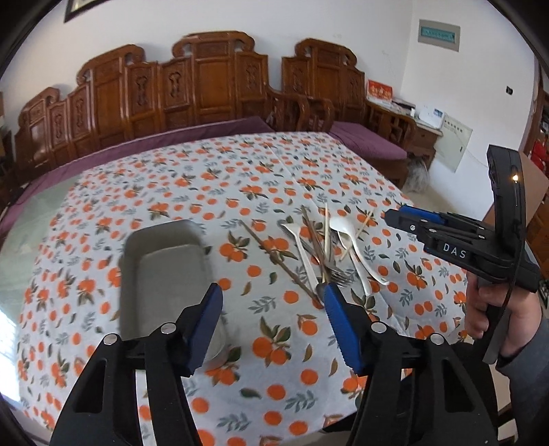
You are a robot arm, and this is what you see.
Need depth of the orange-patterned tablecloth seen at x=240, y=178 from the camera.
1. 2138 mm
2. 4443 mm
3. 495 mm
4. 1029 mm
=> 3
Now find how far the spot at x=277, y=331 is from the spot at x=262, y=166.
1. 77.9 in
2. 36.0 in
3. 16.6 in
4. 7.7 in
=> 3
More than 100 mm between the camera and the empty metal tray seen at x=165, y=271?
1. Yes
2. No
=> 1
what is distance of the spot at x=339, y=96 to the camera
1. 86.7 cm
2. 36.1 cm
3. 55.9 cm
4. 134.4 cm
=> 4
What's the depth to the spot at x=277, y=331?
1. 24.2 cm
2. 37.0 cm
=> 1
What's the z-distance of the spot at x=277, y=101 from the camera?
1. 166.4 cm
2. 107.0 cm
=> 2
